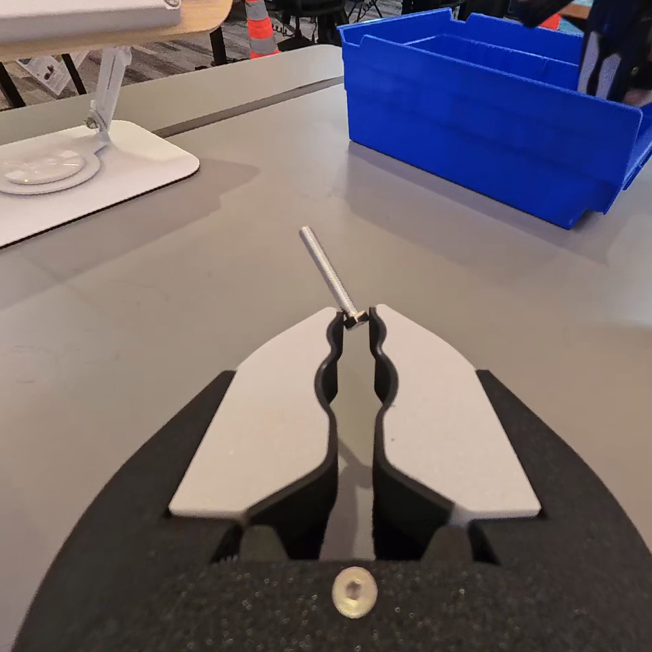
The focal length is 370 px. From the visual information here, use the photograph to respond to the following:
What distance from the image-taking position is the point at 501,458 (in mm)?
68

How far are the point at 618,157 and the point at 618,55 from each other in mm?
128

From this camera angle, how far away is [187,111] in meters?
0.486

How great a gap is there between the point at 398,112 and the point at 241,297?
0.255 meters

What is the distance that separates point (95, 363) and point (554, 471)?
0.237 meters

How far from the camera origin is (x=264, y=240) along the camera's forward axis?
0.305m

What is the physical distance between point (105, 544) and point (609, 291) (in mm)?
329

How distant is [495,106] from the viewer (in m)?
0.294

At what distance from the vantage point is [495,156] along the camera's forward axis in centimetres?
32.0

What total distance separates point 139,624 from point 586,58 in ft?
1.688

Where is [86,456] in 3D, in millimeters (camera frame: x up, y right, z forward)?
(-63, -114, 187)

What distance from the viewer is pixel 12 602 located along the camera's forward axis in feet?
0.488

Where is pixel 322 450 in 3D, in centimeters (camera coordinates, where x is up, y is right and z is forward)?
(-2.5, 0.0, 7.3)

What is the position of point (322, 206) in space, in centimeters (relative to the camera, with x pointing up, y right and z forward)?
(10.9, 0.0, 34.1)

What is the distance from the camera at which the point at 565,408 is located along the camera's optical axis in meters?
0.197

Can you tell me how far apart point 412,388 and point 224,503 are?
4.7 cm

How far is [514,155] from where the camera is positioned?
30.7 centimetres

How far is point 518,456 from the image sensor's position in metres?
0.068
